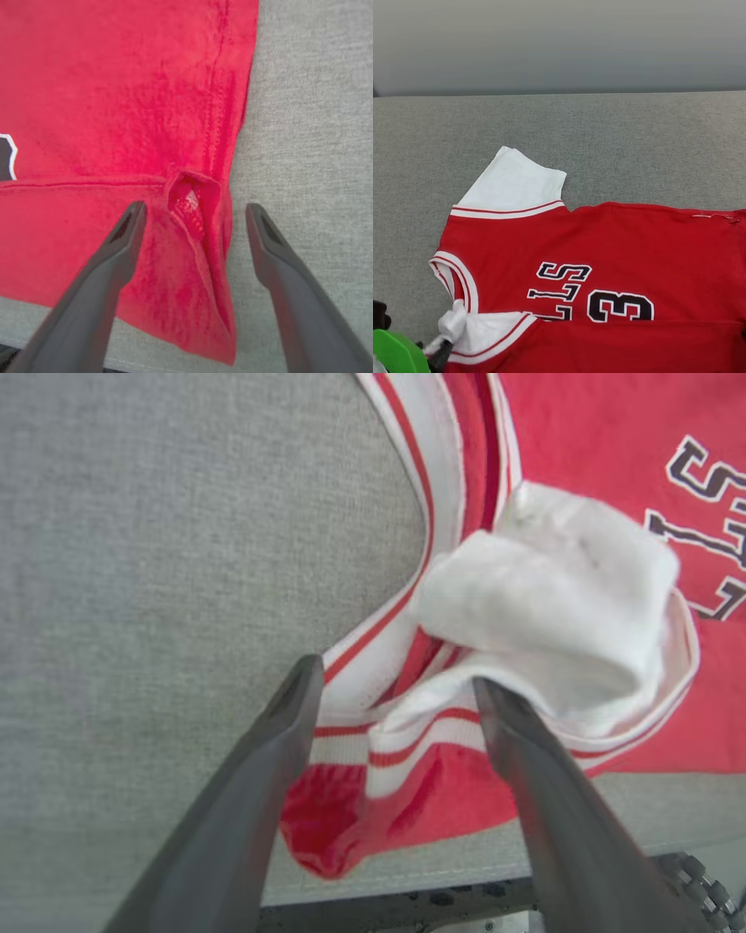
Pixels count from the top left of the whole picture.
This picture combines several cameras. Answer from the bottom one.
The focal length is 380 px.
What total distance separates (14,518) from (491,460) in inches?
5.29

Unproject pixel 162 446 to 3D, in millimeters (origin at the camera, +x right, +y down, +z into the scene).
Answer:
(-58, -57, 102)

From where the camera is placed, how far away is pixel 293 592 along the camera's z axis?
0.114m

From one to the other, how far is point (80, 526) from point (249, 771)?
0.083 m

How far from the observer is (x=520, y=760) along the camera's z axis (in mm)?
74

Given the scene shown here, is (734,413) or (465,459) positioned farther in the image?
(734,413)

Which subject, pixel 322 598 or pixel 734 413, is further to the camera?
pixel 734 413

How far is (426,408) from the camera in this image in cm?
11.5

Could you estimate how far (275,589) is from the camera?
112mm

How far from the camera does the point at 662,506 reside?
147 mm

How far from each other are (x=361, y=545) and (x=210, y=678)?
60 mm

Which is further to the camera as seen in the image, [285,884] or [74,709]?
[285,884]

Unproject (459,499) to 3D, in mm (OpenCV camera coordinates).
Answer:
(27, -50, 119)

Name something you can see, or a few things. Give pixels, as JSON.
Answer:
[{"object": "bunched white sleeve", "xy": [555, 583]}]

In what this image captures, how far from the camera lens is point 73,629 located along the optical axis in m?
0.100

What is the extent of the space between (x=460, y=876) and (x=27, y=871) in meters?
0.140

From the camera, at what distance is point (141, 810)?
10.9 centimetres

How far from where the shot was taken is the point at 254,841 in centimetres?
6.6
